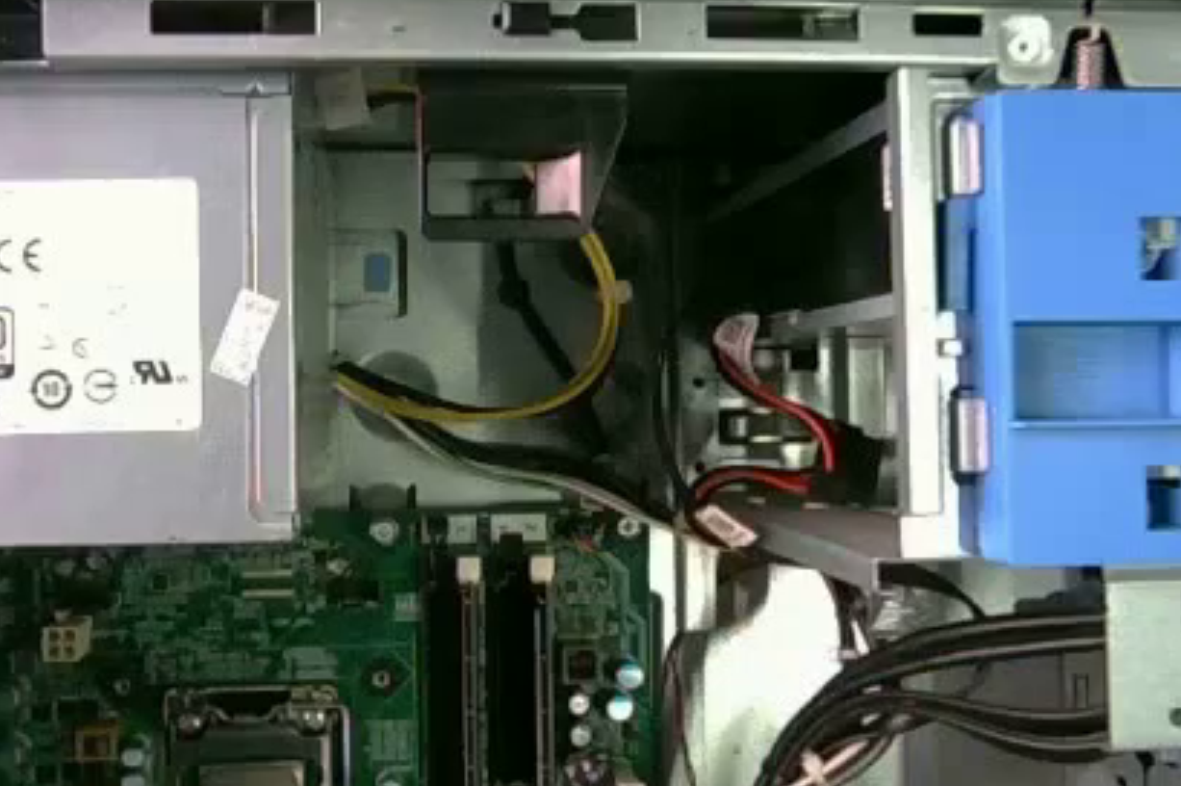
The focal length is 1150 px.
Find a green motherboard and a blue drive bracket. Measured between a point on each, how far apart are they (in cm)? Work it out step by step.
Green motherboard: at (119, 755), depth ≈ 33.0 cm
Blue drive bracket: at (1090, 284), depth ≈ 19.4 cm
Gap across the image ≈ 24.1 cm
Depth gap = 33.0 − 19.4 = 13.6 cm
Distance = √(gap across the image² + depth gap²) = √(24.1² + 13.6²) = 27.7 cm
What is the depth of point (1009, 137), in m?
0.194
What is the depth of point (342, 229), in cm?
34.9
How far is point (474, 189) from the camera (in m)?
0.206
